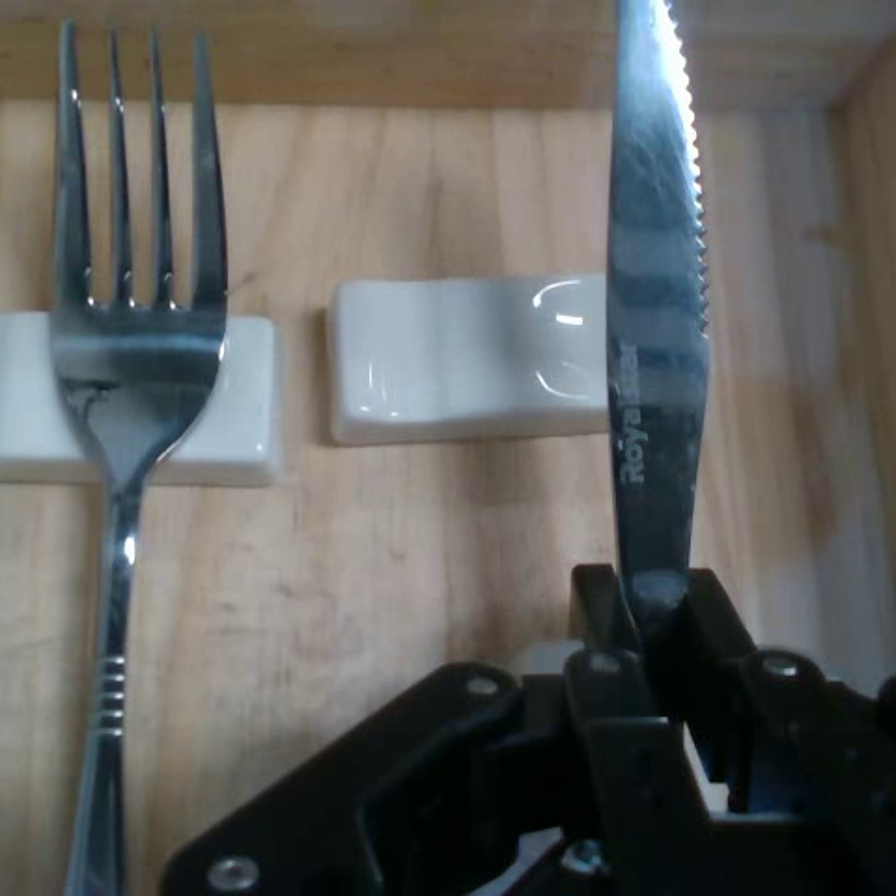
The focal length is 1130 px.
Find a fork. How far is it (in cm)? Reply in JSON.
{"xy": [133, 374], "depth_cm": 22.3}
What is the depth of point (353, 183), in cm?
26.2
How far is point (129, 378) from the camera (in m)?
0.223
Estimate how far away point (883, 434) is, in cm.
25.7
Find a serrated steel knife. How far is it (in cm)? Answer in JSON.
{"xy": [659, 357], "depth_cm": 16.6}
